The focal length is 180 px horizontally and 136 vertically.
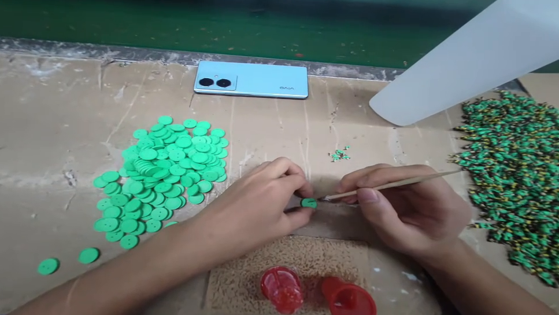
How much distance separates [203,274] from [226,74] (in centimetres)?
32.7

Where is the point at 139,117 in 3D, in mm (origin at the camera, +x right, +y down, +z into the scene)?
(-187, -70, 214)

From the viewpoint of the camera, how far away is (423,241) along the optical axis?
154 mm

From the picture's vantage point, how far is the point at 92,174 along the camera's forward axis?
18.1cm

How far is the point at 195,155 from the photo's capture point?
199 millimetres

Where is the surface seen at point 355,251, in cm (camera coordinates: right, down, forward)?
(7.8, 13.2, 20.7)

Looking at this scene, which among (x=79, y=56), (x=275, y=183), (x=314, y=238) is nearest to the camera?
(x=275, y=183)

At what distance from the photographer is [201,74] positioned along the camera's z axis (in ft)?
0.807

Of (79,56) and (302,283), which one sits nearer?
(302,283)

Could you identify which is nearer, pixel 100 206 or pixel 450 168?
pixel 100 206

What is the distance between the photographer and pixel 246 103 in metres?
0.255

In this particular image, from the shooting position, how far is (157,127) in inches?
8.27

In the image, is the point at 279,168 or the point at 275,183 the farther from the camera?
the point at 279,168

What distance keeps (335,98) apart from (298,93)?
5.7cm

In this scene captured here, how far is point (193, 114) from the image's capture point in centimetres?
23.1

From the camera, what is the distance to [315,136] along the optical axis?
0.256m

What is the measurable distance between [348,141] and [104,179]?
0.308 m

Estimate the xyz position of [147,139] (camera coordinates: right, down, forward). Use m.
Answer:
(-0.162, -0.030, 0.198)

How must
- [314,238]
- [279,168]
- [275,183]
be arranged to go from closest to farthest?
[275,183]
[279,168]
[314,238]

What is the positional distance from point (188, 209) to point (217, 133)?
12.7 centimetres

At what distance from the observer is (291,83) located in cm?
27.0

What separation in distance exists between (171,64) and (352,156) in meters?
0.312

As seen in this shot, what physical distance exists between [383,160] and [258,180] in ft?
0.598
